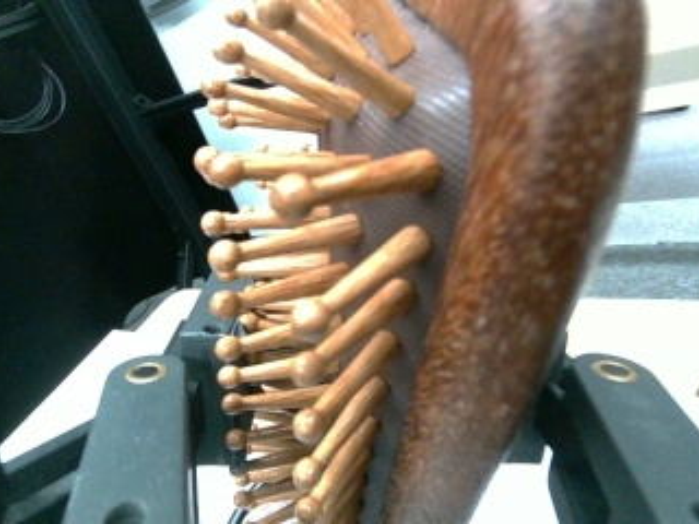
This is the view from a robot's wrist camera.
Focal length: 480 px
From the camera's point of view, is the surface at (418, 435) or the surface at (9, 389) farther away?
surface at (9, 389)

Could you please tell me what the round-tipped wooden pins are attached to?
A grey cushioned pad

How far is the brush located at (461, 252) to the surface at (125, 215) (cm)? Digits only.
149.1

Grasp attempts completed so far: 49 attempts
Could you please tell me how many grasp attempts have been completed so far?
So far, 49 grasp attempts have been completed.

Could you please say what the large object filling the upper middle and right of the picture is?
A wooden hairbrush

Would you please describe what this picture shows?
A close-up of a wooden hairbrush with round-tipped wooden bristles, with dark gripper parts on both sides and a white surface behind it.

